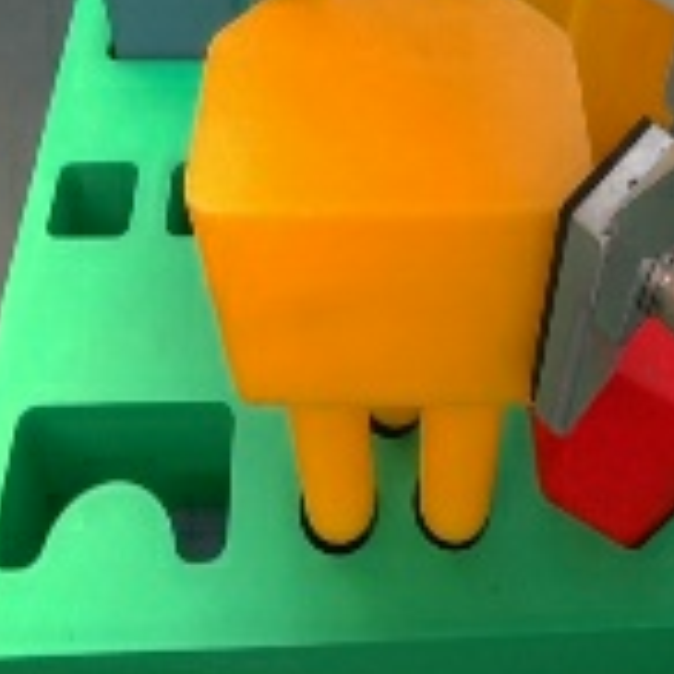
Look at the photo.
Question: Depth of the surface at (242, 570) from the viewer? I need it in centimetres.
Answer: It's about 19.2 cm away.

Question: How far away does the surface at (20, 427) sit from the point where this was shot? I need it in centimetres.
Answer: About 21.7 cm.

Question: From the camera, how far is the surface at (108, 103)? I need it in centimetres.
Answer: About 27.9 cm.

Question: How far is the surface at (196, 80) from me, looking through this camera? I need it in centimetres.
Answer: The camera is 28.4 cm from the surface at (196, 80).

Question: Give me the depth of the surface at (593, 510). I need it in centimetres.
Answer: Around 19.1 cm.

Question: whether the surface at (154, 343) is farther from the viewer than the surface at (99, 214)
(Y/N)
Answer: N

